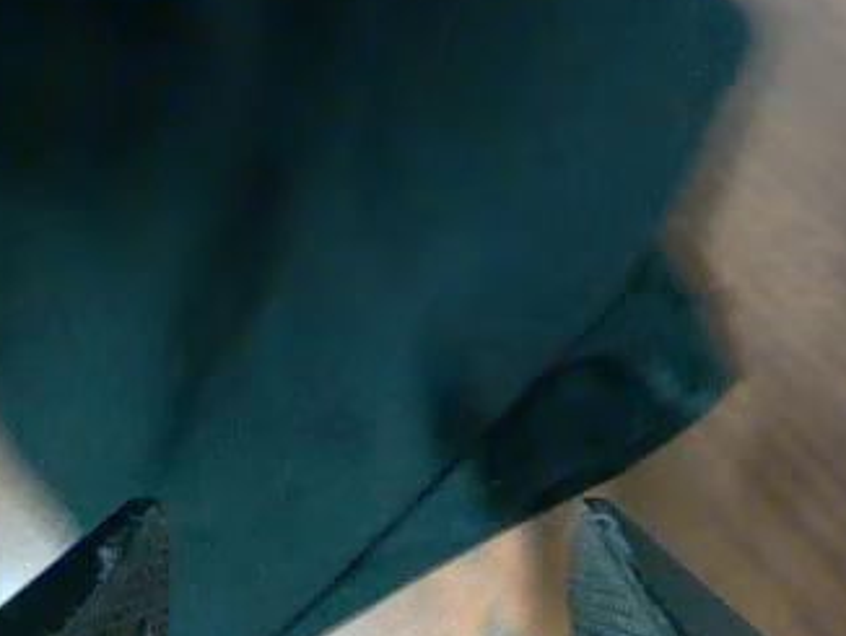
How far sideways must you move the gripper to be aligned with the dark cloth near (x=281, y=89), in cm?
2.4 centimetres left
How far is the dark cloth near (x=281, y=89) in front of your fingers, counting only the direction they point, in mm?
147 millimetres
